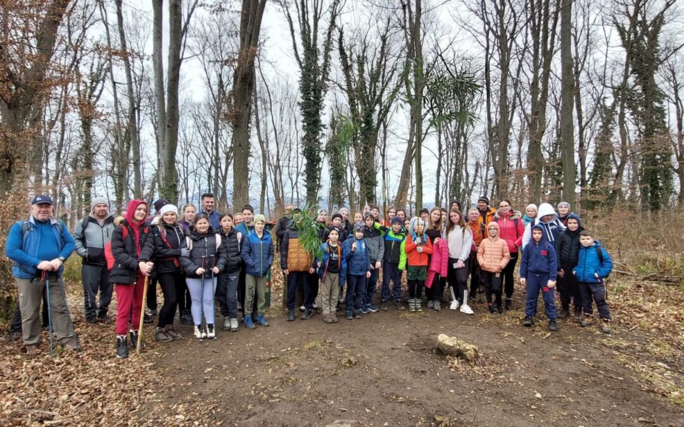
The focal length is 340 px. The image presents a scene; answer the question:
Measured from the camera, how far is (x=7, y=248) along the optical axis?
168 inches

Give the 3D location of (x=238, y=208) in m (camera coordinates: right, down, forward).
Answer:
(-3.19, -0.16, 10.57)

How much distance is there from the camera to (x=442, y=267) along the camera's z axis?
20.9 ft

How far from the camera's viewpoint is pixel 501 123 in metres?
16.1

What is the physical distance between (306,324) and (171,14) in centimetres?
901

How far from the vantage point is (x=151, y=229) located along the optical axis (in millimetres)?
4891

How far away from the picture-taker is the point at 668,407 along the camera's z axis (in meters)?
3.53

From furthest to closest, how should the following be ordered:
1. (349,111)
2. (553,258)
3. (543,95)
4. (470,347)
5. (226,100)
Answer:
1. (349,111)
2. (543,95)
3. (226,100)
4. (553,258)
5. (470,347)

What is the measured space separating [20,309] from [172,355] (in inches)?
82.0

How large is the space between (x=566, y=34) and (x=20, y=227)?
41.1ft

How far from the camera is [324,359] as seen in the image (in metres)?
4.36

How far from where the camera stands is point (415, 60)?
572 centimetres

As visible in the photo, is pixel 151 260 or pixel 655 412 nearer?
pixel 655 412

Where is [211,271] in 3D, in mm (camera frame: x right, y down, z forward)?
(-1976, 885, 5203)

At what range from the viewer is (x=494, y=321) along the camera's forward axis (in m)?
5.91

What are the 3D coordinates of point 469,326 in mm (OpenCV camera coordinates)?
(2090, 1857, 5613)

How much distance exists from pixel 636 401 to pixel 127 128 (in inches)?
815

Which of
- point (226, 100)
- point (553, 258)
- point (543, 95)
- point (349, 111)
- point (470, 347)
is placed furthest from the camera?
point (349, 111)

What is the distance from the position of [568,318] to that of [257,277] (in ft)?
17.9

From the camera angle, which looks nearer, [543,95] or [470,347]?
[470,347]

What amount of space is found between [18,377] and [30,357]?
515 millimetres

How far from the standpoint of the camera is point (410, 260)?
6383 mm

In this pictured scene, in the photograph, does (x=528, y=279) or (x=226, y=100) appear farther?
(x=226, y=100)
